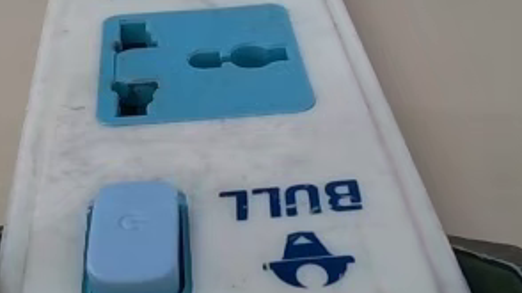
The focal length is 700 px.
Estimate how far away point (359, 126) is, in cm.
9.3
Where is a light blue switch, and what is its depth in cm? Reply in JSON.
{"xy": [132, 263], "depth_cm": 7.6}
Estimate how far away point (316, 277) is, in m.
0.076
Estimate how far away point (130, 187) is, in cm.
8.5
